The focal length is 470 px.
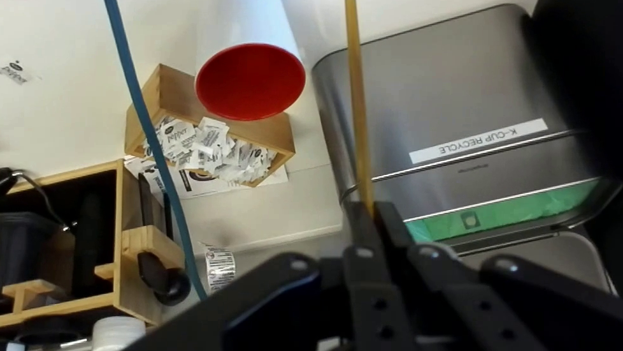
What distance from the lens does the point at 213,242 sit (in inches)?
26.84

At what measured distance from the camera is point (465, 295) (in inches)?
4.00

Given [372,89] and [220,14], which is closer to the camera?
[220,14]

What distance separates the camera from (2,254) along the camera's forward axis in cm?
61.4

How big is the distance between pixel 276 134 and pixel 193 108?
0.111m

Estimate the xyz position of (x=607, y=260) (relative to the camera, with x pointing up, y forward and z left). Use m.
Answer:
(-0.087, 0.494, -0.299)

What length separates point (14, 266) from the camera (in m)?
0.611

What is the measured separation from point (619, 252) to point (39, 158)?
66.3 cm

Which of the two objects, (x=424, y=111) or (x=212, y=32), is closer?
(x=212, y=32)

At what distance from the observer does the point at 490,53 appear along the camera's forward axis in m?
0.477

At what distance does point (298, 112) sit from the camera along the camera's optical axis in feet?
1.970

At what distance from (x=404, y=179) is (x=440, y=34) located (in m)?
0.173

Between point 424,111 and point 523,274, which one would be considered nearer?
point 523,274

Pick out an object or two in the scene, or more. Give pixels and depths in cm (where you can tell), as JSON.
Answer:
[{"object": "red-lined mug", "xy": [241, 20], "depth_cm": 35.7}, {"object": "thin tan chopstick", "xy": [358, 93]}, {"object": "steel bin", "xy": [432, 87], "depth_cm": 47.0}]

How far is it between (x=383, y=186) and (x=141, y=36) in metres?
0.275

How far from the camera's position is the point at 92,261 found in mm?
579

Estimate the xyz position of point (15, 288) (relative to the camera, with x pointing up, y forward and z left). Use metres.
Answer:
(-0.138, 0.547, 0.361)

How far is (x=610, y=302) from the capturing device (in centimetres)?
10.9
